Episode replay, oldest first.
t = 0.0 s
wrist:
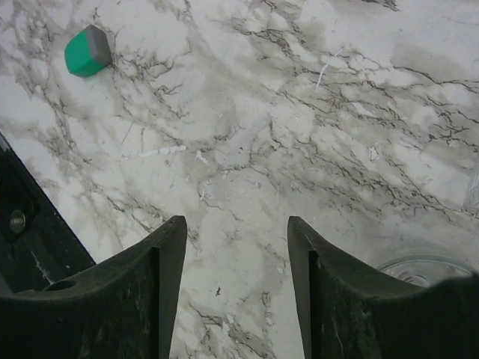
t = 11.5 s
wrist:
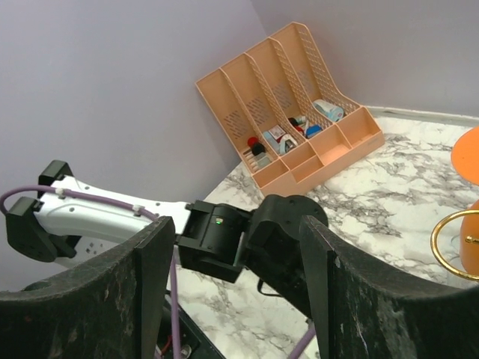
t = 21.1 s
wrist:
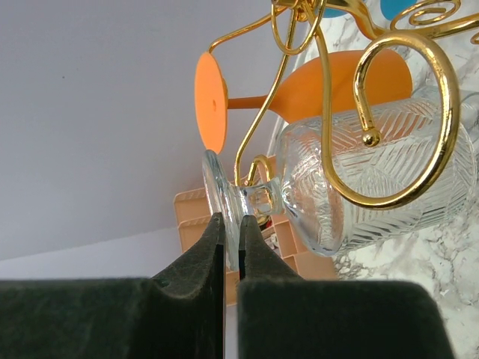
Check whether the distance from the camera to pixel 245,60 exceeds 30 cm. yes
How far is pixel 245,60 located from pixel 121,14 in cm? approx. 27.4 cm
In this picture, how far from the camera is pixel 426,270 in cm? approx. 48.5 cm
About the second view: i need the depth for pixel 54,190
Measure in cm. approx. 39.8 cm
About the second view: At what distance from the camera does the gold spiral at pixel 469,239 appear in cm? approx. 30.3 cm
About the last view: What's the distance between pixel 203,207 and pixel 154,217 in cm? approx. 17.0 cm
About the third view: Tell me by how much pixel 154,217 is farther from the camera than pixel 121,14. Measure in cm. approx. 45.6 cm
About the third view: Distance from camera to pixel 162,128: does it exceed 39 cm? yes
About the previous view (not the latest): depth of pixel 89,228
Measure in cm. approx. 39.4 cm
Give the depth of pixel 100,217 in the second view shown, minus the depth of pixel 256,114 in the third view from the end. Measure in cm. 8.5 cm
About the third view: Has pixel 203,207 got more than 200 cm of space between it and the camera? no
